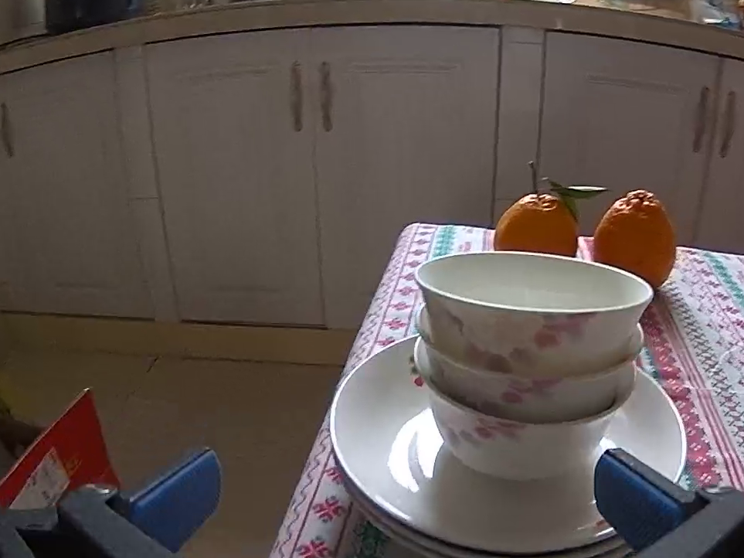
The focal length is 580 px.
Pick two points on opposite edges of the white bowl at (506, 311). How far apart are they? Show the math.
Real span ≈ 8.9 cm
Edge pixels: (424, 301), (635, 328)
Span in pixels = √((635 - 424)² + (328 - 301)²) = 213 px
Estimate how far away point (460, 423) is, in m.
0.248
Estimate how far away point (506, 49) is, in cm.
101.8
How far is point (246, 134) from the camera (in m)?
1.134
